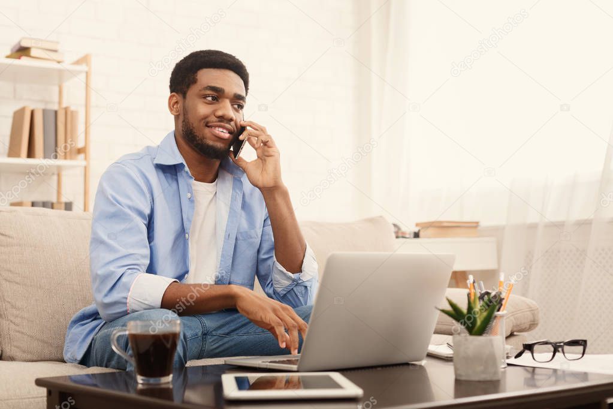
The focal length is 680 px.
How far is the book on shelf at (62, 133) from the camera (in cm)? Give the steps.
Opposite edges: (62, 107), (62, 159)
Actual size ≈ 23.5 cm
Size in the image = 159 - 107 = 52 px
Depth = focal length · actual size / size in the image = 680 · 23.5 / 52 = 307.3 cm
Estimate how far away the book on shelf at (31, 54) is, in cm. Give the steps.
Opposite edges: (6, 55), (63, 60)
Actual size ≈ 25.7 cm
Size in the image = √((63 - 6)² + (60 - 55)²) = 57 px
Depth = focal length · actual size / size in the image = 680 · 25.7 / 57 = 306.6 cm
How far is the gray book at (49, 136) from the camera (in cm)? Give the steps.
Opposite edges: (49, 109), (49, 158)
Actual size ≈ 22.4 cm
Size in the image = 158 - 109 = 49 px
Depth = focal length · actual size / size in the image = 680 · 22.4 / 49 = 310.9 cm
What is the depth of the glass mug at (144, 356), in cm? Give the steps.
Opposite edges: (111, 345), (177, 345)
Actual size ≈ 10.0 cm
Size in the image = 177 - 111 = 66 px
Depth = focal length · actual size / size in the image = 680 · 10.0 / 66 = 103.0 cm
